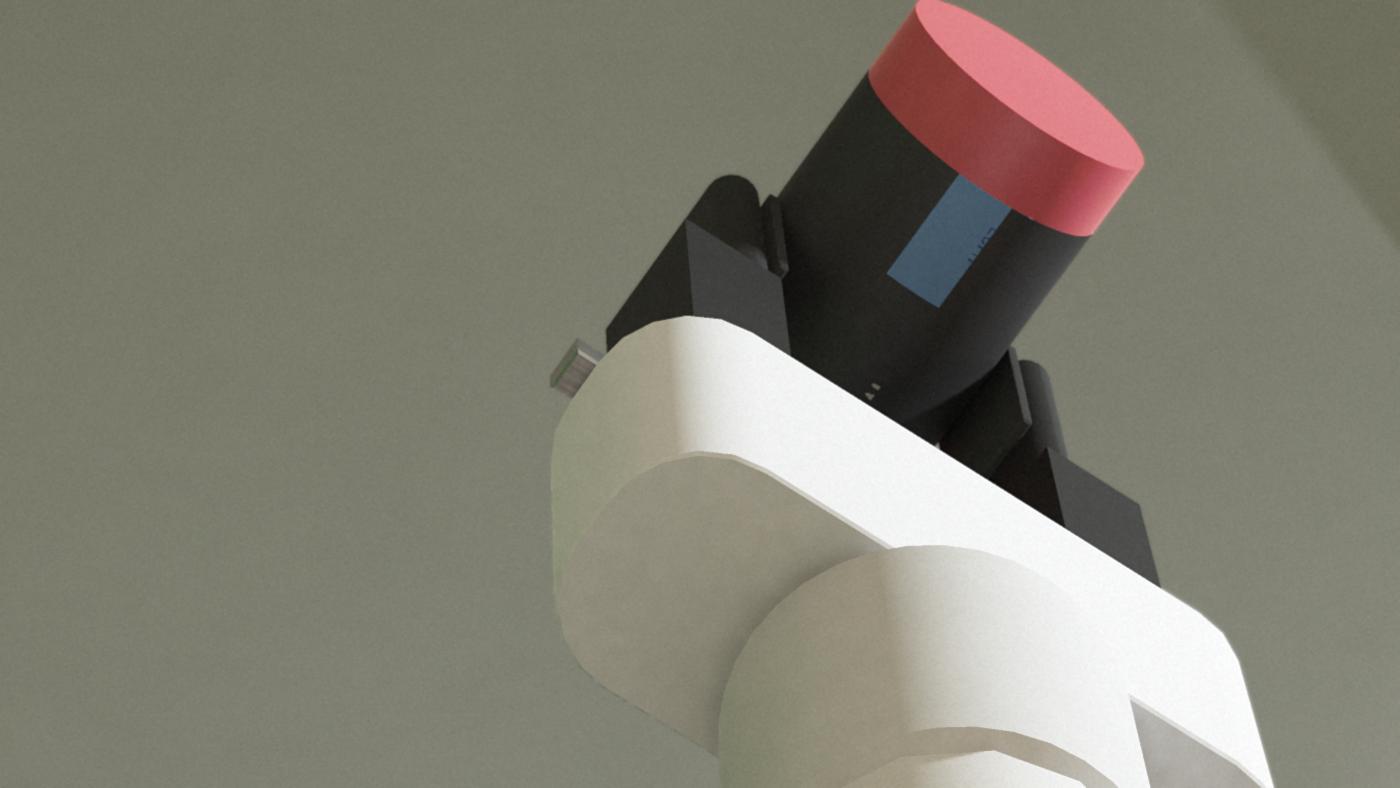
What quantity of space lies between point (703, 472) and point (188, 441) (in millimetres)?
1816

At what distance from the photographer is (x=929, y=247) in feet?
3.568

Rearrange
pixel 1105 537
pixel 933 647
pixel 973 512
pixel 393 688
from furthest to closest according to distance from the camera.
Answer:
1. pixel 393 688
2. pixel 1105 537
3. pixel 973 512
4. pixel 933 647

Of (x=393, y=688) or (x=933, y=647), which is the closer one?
(x=933, y=647)

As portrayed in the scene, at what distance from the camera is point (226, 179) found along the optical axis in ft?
9.517

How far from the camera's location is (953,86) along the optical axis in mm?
1083

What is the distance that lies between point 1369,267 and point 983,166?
175.2 cm

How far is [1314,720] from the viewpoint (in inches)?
100.65

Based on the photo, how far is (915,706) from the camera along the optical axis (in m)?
0.882

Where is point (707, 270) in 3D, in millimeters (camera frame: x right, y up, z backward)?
(1, 21, -1040)

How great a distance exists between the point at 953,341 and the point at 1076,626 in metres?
0.173

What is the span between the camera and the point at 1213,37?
2.973 m

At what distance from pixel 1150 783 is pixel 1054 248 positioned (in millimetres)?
164

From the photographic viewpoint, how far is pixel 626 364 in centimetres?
97.8

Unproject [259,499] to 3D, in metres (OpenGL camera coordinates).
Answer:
(-0.194, -0.047, -2.700)

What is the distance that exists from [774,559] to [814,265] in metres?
0.162

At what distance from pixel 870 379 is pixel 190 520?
5.296 feet

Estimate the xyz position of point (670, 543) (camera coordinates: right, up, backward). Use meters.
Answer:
(-0.005, -0.023, -0.939)

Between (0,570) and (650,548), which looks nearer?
(650,548)

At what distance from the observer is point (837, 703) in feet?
2.930

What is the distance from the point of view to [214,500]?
270.0 centimetres

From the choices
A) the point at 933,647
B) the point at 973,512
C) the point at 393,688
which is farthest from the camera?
the point at 393,688
